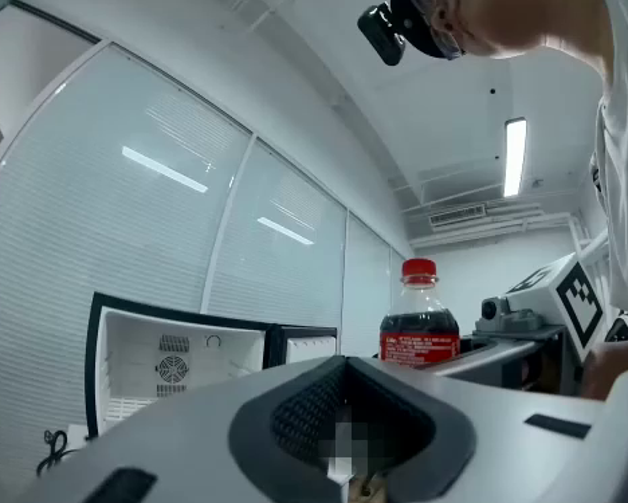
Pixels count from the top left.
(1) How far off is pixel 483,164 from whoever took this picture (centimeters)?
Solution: 204.1 centimeters
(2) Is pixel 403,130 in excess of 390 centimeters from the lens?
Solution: No
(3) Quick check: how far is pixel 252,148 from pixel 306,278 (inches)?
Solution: 36.8 inches
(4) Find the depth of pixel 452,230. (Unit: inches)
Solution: 106.0 inches
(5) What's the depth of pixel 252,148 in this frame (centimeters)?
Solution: 124.2 centimeters
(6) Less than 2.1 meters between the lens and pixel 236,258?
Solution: Yes
